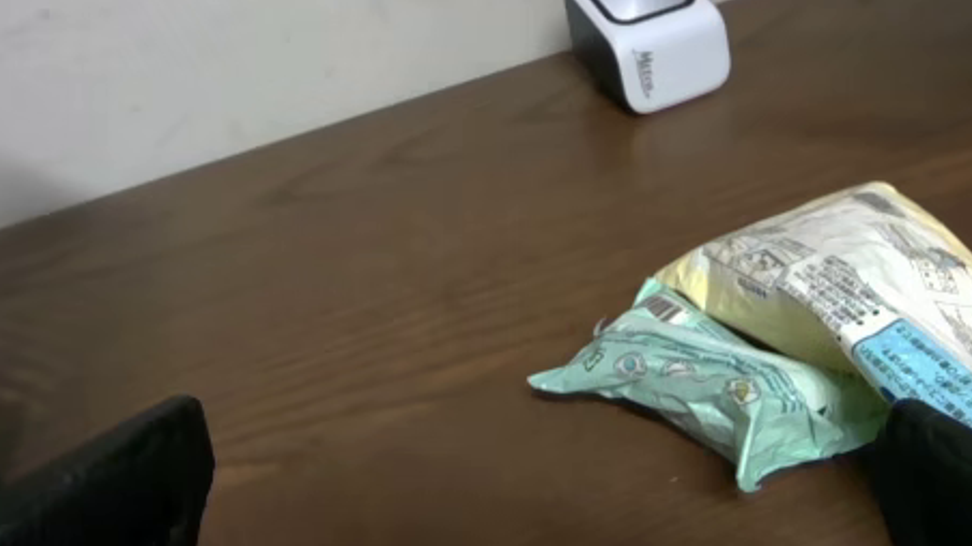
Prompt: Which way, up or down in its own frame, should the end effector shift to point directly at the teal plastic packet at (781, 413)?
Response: Go down.

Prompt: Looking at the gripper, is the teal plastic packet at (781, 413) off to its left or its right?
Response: It's right for the teal plastic packet at (781, 413).

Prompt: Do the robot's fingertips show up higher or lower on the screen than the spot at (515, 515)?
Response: In the photo, the robot's fingertips appear higher than the spot at (515, 515).

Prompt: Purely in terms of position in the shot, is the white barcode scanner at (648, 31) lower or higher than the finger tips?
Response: The white barcode scanner at (648, 31) is higher in the shot.

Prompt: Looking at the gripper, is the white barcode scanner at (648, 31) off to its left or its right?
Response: It's right for the white barcode scanner at (648, 31).

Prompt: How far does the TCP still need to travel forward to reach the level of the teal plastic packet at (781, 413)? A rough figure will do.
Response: 11 cm.

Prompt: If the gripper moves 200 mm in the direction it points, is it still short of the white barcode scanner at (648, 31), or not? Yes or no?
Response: Yes

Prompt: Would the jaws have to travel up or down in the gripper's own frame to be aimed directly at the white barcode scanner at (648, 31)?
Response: It's down.

